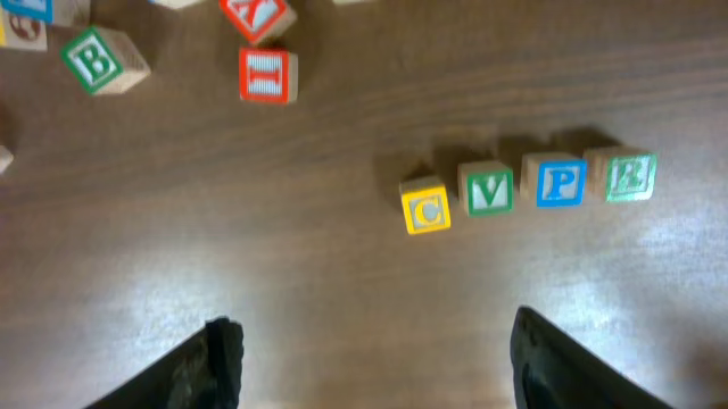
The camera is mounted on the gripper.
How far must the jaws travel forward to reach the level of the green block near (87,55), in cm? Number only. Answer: 17.1
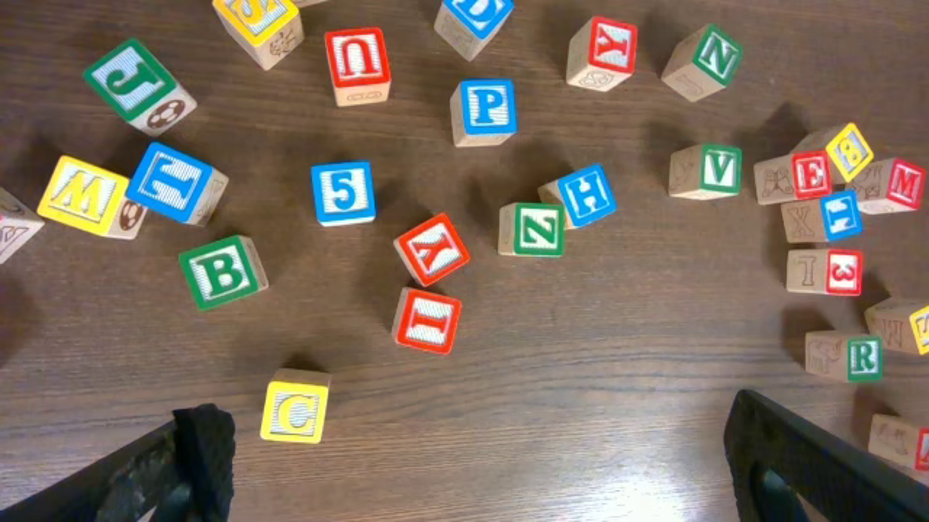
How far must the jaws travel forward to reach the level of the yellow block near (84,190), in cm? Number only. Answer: 14.0
